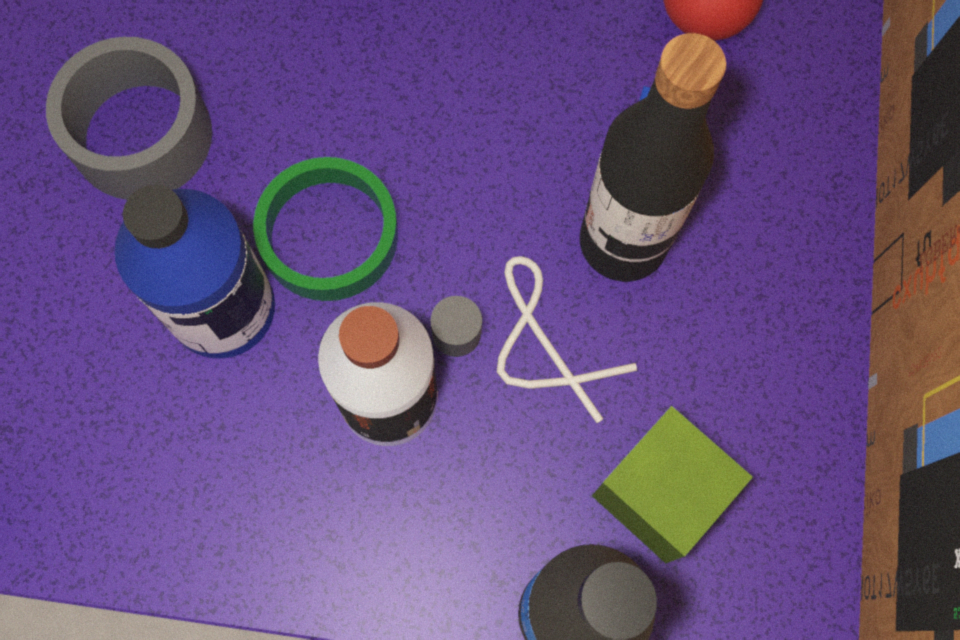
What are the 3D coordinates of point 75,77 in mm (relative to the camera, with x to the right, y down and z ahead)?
(-262, -157, 704)

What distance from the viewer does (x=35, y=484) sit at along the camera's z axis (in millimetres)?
673

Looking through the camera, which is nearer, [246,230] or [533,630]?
[533,630]

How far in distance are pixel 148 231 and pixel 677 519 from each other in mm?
326

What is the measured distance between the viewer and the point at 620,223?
24.71 inches

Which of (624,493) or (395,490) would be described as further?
(395,490)

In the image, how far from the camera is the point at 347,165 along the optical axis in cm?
71.0

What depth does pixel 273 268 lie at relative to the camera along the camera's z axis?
69.0 centimetres

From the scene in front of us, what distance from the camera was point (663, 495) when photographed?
0.615 metres

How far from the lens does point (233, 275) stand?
0.598 metres

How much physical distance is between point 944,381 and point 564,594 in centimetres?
24.5

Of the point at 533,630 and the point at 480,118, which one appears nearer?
the point at 533,630

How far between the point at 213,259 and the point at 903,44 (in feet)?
1.546

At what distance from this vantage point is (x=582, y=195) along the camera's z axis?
732 millimetres

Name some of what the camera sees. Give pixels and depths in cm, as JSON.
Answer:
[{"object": "block", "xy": [671, 486], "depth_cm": 61.7}, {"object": "cylinder", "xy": [456, 326], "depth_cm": 67.4}]

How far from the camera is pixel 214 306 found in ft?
1.989

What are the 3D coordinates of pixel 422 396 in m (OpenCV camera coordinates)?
(-0.032, 0.043, 0.603)

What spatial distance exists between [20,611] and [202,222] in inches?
40.92
